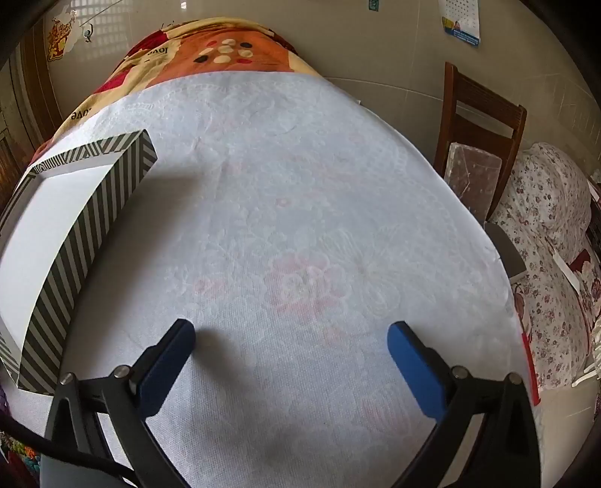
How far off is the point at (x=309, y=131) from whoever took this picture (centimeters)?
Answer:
From the viewpoint of this photo, the point at (x=309, y=131) is 22.0 centimeters away.
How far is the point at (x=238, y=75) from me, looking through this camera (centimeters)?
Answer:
From the lens, the point at (x=238, y=75) is about 24.7 centimeters away.
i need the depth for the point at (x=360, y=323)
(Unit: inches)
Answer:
The point at (x=360, y=323) has a depth from the camera of 4.6 inches.
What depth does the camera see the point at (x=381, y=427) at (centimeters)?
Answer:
The point at (x=381, y=427) has a depth from the camera of 8.2 centimeters.
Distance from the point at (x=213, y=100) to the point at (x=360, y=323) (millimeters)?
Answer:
The point at (x=360, y=323) and the point at (x=213, y=100) sit about 293 millimeters from each other.
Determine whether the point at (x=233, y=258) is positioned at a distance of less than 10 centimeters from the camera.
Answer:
No
